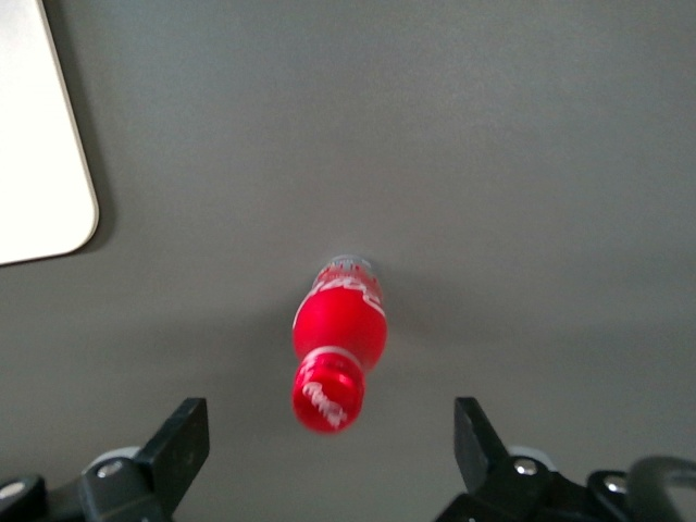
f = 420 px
sideways alignment to the bottle (mm): 3 right
vertical aim offset for the bottle, gripper frame (mm): 17 up
approach-axis distance from the jaw tips to the bottle (mm): 46
